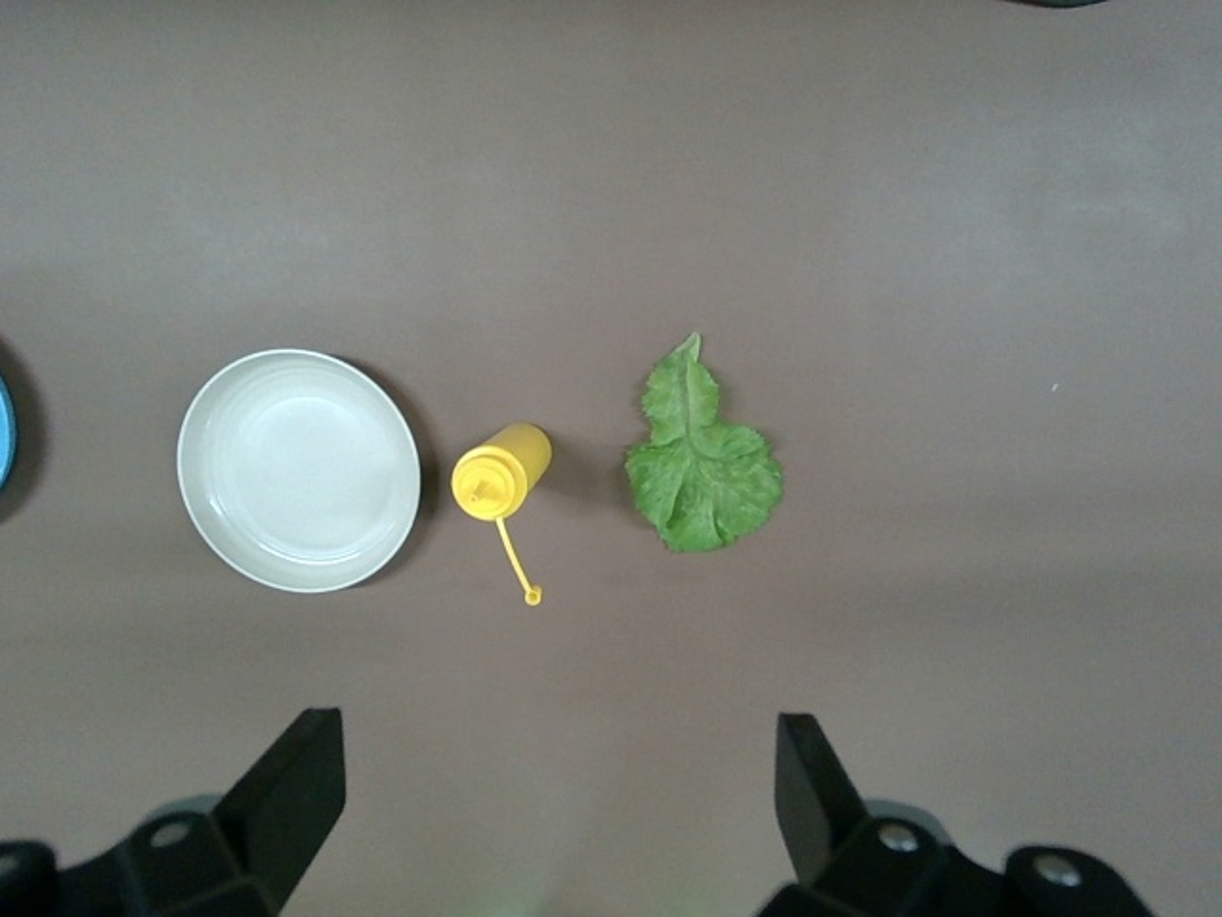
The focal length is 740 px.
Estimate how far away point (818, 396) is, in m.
0.58
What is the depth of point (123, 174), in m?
0.57
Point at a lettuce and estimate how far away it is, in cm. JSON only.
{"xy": [705, 465], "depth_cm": 57.7}
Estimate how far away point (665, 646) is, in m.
0.62
